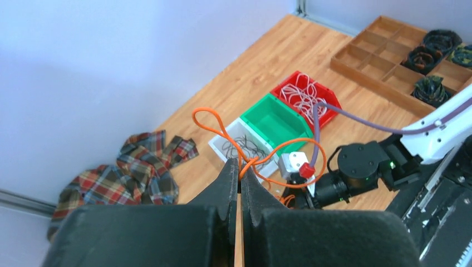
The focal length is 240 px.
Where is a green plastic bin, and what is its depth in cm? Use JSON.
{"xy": [278, 123], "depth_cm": 76.3}
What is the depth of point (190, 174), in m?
0.74
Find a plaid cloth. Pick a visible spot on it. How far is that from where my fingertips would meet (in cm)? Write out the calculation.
Where the fingertips would meet: pixel (239, 166), depth ≈ 14.9 cm
Plaid cloth: pixel (134, 182), depth ≈ 73.2 cm
Forward = object depth − fingertip depth = 73.2 − 14.9 = 58.3 cm
Right of the fingertips ≈ -32.2 cm
Down from the fingertips ≈ 12.3 cm
Distance = √(forward² + right² + down²) = √(58.3² + (-32.2)² + 12.3²) = 67.7 cm
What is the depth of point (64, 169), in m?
0.70
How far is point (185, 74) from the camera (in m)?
0.82
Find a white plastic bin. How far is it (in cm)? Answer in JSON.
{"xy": [238, 129], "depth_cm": 71.2}
